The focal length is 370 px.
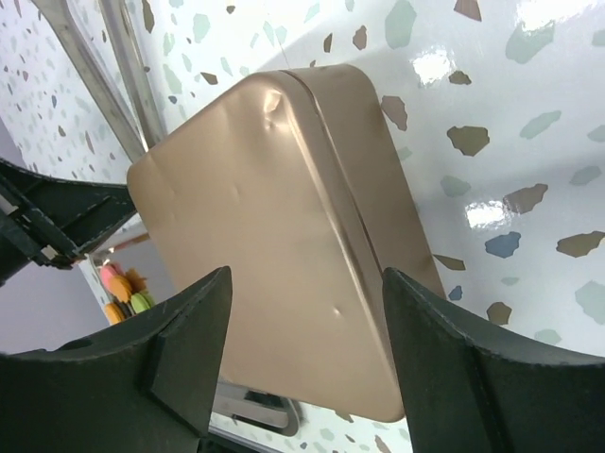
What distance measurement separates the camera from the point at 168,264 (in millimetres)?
276

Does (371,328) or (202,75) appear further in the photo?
(202,75)

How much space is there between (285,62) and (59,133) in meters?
0.402

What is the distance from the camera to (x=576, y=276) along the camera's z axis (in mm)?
173

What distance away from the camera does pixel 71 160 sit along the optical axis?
0.489m

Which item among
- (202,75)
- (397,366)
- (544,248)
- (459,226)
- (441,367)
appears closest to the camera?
(441,367)

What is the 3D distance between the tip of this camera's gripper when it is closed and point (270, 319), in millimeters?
79

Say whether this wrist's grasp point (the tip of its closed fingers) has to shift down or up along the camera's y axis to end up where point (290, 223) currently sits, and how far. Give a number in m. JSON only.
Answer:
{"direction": "up", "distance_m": 0.022}

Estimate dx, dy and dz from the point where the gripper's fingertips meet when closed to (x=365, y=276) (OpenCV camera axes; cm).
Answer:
(2.6, 0.2, 1.6)

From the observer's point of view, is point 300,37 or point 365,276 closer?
point 365,276

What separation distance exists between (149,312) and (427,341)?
0.235ft

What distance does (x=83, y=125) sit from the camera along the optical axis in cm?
42.7

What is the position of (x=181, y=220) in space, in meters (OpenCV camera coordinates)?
(-0.084, -0.008, 0.241)

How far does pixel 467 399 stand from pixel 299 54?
20.6 cm

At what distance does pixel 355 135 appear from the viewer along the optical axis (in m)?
0.177

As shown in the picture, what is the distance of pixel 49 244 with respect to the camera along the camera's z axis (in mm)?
280

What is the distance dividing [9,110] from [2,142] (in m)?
0.121

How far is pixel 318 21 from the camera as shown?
203 millimetres

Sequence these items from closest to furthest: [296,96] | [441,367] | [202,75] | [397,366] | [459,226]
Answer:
[441,367], [397,366], [296,96], [459,226], [202,75]

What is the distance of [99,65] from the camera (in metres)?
0.357

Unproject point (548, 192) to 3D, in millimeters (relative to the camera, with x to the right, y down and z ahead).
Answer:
(108, -18, 167)

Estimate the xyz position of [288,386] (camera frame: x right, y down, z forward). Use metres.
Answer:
(-0.013, 0.097, 0.234)

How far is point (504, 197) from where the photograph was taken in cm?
17.9

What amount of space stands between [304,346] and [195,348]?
112 millimetres

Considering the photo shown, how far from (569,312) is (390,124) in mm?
131

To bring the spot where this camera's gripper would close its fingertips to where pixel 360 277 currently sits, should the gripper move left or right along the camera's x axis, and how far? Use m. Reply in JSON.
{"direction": "right", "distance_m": 0.024}

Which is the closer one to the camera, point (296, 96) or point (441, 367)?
point (441, 367)
